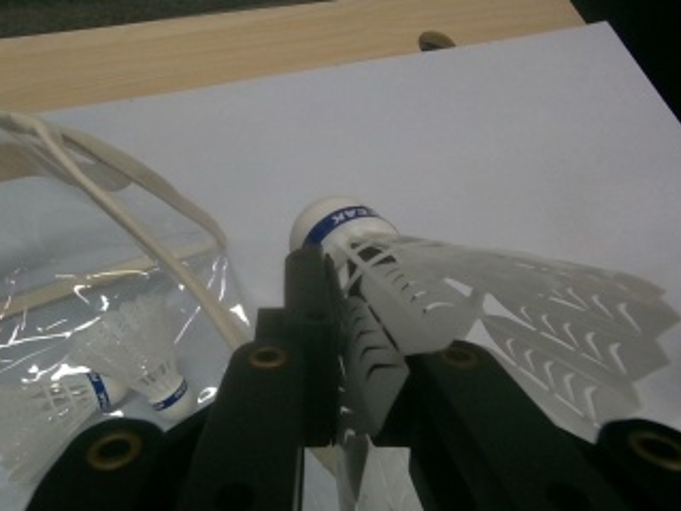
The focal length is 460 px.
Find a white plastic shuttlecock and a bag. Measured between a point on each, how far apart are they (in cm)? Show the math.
White plastic shuttlecock: at (124, 345), depth ≈ 29.8 cm
Bag: at (32, 237), depth ≈ 33.6 cm
Offset in the image plane ≈ 10.8 cm
Depth offset = 33.6 - 29.8 = 3.8 cm
Straight-line distance = sqrt(offset in the image plane^2 + depth offset^2) = sqrt(10.8^2 + 3.8^2) = 11.4 cm
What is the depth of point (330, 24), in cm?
50.4
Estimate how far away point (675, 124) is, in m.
0.543
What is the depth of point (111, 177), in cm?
21.0
